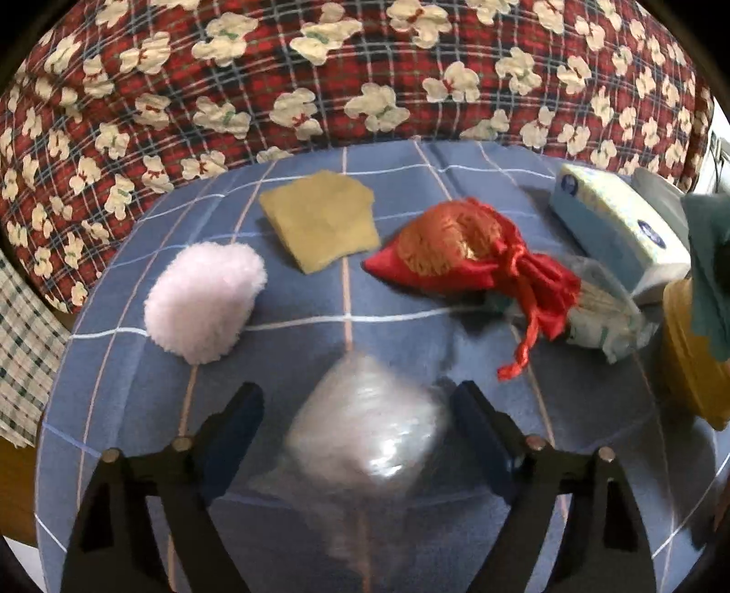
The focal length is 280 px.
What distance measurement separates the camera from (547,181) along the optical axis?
24.1 cm

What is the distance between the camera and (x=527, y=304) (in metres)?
0.095

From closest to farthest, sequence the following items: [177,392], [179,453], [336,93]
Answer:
[179,453] < [177,392] < [336,93]

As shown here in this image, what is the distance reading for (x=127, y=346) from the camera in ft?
0.482

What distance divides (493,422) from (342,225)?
0.423 feet

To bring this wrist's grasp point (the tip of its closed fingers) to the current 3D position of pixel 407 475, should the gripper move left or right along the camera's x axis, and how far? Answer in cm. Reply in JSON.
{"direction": "right", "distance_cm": 2.0}

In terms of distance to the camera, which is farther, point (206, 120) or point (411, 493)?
point (206, 120)

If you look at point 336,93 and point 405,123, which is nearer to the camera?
point 336,93

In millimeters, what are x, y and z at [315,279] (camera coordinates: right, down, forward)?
(-25, -20, 169)

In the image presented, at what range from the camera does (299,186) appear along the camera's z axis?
168mm

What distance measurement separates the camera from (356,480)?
8.9 cm

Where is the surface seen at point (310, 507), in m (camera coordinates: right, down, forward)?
(-0.019, 0.080, 0.093)

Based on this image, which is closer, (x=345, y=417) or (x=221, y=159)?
(x=345, y=417)

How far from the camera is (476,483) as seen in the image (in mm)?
92

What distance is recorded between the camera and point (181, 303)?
128 mm

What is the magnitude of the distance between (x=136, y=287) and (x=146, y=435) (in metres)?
0.137

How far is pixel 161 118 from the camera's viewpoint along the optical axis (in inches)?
8.95

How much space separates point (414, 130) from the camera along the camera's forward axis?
29.7 cm

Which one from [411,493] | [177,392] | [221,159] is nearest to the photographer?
[411,493]

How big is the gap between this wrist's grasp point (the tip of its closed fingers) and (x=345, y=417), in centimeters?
3.1

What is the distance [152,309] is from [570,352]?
0.237 metres

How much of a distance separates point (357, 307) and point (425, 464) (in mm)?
89

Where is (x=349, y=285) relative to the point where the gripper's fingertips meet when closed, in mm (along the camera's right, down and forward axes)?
(-4, -51, 33)

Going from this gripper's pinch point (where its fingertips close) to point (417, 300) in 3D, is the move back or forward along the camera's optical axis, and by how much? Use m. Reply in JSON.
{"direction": "forward", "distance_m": 0.022}

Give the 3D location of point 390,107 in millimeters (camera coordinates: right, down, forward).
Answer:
(40, -244, 267)

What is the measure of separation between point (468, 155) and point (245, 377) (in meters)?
0.326

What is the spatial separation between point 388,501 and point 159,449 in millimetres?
118
